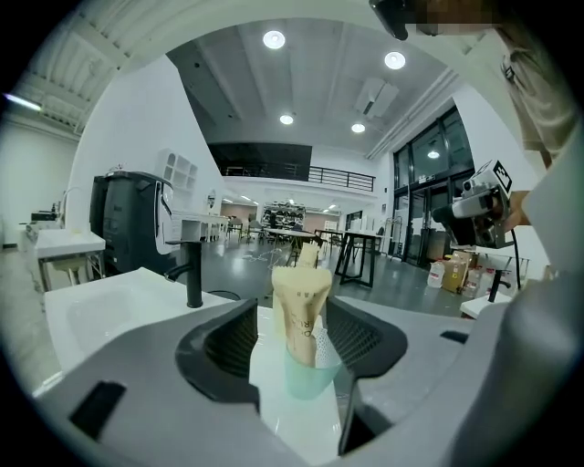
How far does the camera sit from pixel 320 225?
25.817 feet

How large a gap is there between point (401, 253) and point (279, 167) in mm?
6673

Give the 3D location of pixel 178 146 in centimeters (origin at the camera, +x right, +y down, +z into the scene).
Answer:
(-241.7, -180.9, 210.0)

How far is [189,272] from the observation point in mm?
293

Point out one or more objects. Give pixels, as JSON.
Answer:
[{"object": "pale green cup", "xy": [308, 372]}]

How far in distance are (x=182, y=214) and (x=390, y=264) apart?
5313 mm

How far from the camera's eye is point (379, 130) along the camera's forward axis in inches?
176.56

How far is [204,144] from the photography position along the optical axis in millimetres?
3004

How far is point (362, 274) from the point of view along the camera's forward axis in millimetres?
2525

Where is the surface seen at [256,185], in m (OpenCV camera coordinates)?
(-1.707, -2.174, 6.078)

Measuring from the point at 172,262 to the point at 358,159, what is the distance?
774.8 cm

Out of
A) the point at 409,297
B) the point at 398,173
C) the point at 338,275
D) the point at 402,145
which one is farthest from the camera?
the point at 398,173

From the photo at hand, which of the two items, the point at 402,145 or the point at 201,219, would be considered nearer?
the point at 201,219

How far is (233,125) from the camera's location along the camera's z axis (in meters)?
5.803

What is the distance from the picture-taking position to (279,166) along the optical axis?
6.657 meters

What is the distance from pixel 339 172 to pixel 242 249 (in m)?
5.554

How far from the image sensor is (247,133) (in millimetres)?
5874

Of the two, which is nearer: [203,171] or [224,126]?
[203,171]
